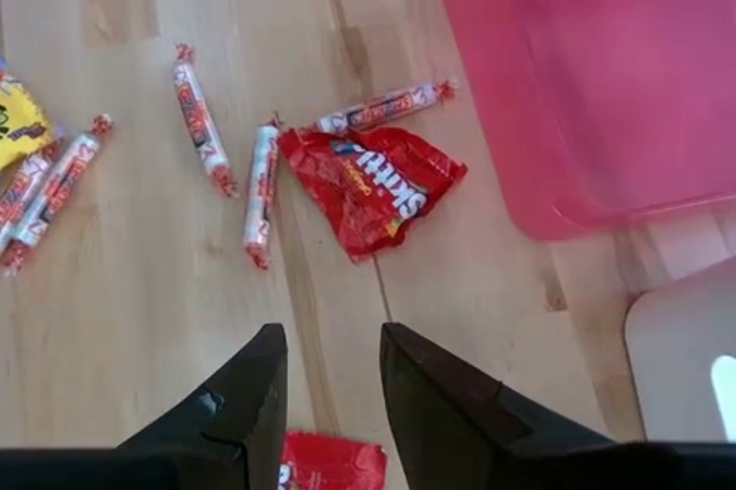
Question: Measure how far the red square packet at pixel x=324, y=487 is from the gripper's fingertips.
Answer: 13.1 cm

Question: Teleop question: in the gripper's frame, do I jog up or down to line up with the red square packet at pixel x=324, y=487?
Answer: down

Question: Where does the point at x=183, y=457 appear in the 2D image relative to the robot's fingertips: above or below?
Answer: below

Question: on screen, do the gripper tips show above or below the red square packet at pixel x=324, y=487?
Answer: above

